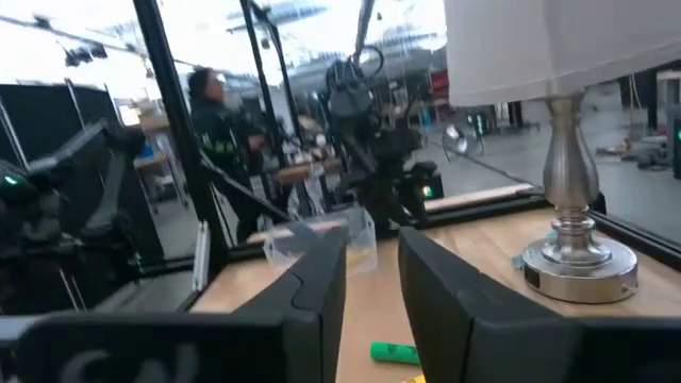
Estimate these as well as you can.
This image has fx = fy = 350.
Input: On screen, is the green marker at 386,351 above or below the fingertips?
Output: below
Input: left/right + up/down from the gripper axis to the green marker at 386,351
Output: 4.5 cm to the right, then 25.0 cm down
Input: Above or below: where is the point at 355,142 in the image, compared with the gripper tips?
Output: above
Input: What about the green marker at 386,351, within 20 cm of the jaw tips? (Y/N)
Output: N
